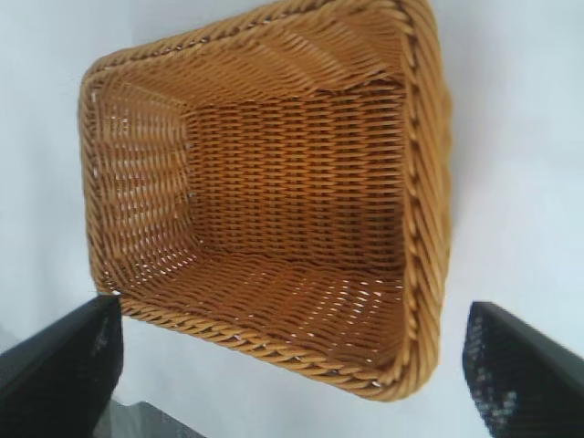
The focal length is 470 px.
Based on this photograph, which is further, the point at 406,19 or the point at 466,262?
the point at 466,262

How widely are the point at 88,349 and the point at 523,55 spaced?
0.253 m

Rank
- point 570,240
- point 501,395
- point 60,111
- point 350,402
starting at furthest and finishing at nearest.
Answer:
point 60,111 → point 350,402 → point 570,240 → point 501,395

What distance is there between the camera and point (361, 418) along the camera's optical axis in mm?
333

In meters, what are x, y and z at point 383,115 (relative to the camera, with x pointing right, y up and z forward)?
(0.055, 0.059, 0.295)

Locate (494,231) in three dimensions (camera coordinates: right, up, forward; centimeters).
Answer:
(11.4, -1.3, 27.1)

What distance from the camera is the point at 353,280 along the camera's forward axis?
0.309 metres

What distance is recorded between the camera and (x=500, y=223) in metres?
0.268

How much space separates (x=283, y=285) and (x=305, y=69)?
0.462ft

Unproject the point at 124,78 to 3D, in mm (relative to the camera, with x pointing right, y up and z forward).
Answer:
(-122, 93, 336)

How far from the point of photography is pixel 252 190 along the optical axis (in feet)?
1.213

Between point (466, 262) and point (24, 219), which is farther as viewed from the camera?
point (24, 219)

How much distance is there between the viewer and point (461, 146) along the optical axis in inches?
10.89

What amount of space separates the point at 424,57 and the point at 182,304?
229 mm

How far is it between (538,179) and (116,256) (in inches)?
11.80

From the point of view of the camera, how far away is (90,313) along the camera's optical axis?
0.343 feet

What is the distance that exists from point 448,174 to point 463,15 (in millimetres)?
92

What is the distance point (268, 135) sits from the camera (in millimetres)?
357

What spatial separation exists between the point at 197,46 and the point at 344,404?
261mm

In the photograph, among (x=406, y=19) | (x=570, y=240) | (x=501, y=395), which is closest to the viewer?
(x=501, y=395)

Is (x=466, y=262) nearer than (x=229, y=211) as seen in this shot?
Yes

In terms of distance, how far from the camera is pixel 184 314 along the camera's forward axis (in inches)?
12.11

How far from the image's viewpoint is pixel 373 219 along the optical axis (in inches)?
12.20
